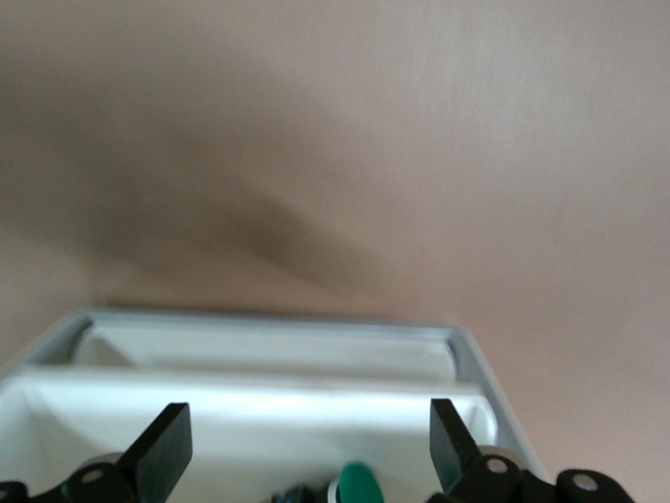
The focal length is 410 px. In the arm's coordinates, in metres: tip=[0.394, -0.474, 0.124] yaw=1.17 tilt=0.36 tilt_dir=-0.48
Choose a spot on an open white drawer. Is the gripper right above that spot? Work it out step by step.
Open white drawer: pixel (263, 384)
Going straight down, the gripper lands at: (327, 264)
Gap right in the image: about -0.031 m
Gap up in the image: about -0.025 m
Image right, in the arm's axes = (cos(yaw), sin(yaw)) = (cos(1.17), sin(1.17)) = (0.390, 0.921)
Image up, in the arm's axes = (-sin(yaw), cos(yaw)) = (-0.921, 0.390)
Move = gap right * image right + gap up * image up = -0.031 * (0.390, 0.921) + (-0.025) * (-0.921, 0.390) = (0.011, -0.038) m
Goal = tip + move = (0.394, -0.474) + (0.011, -0.038) = (0.405, -0.512) m
Distance to move = sqrt(0.011^2 + (-0.038)^2) = 0.040 m
Lined up (within 0.02 m)? 0.040 >= 0.02, so no
